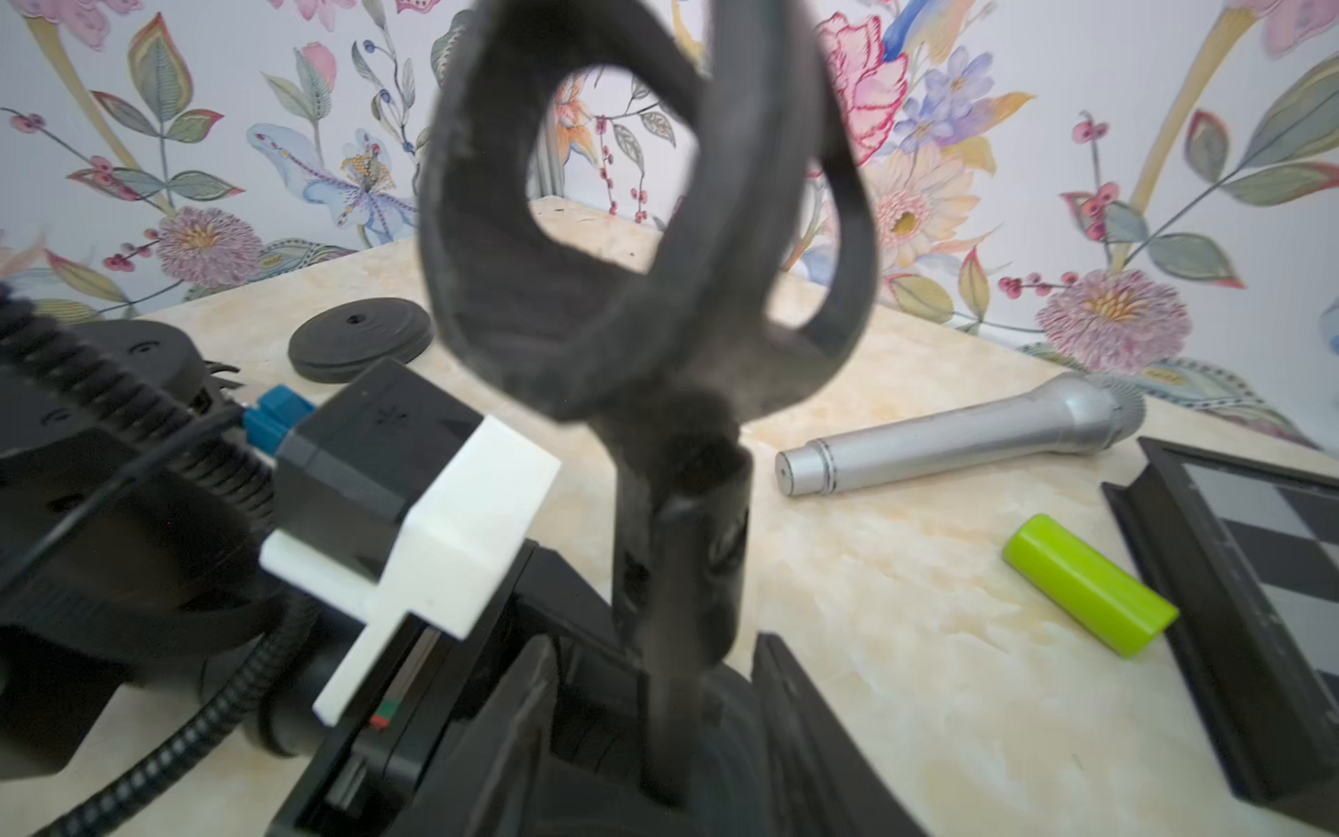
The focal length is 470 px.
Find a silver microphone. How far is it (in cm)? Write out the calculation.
Position in the image: (1085, 411)
Edge pixels: (775, 460), (1143, 402)
Size in pixels = √((1143 − 775)² + (460 − 402)²) = 373 px
Real size ≈ 23.0 cm
Distance from the camera = focal length × real size ÷ size in pixels = 470 × 23.0 ÷ 373 = 29.0 cm
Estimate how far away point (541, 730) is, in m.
0.09
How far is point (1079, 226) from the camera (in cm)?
37.8
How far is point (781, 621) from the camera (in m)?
0.23
